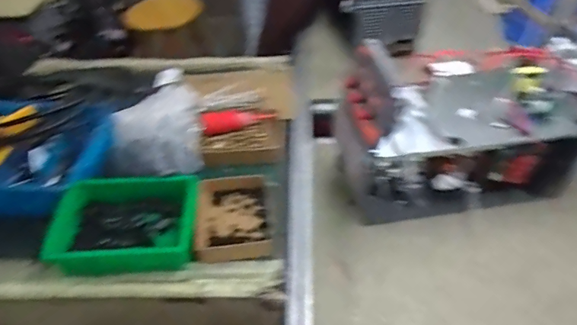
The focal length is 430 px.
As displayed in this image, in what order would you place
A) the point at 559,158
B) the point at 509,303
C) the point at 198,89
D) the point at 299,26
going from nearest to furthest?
the point at 509,303
the point at 559,158
the point at 198,89
the point at 299,26

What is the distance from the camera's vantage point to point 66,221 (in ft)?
2.644

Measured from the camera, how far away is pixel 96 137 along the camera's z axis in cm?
94.0

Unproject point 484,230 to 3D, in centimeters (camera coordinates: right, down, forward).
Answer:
(37.0, 12.7, 81.8)

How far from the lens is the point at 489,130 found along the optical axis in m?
0.770

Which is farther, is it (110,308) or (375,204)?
(375,204)

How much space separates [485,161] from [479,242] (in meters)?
0.153

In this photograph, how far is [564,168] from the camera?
0.831m

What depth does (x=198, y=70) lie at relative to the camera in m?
1.288

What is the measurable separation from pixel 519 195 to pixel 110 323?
2.673 feet

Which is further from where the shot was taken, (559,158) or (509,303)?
(559,158)

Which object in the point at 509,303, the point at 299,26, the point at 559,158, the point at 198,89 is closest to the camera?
the point at 509,303

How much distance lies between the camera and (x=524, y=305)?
726 mm

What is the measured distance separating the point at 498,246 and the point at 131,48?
210.3 cm

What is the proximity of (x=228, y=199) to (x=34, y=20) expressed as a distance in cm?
141.3

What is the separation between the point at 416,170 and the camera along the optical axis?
2.537ft

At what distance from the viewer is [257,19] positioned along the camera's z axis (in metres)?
1.446

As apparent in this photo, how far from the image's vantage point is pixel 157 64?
4.264ft

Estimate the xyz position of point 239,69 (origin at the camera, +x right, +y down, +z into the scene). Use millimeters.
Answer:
(-143, -269, 1259)

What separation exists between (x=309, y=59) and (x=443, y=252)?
0.736m

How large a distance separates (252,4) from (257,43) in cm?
12.4

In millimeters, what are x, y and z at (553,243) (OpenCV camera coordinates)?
(485, 149, 793)

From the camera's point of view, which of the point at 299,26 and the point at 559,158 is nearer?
the point at 559,158
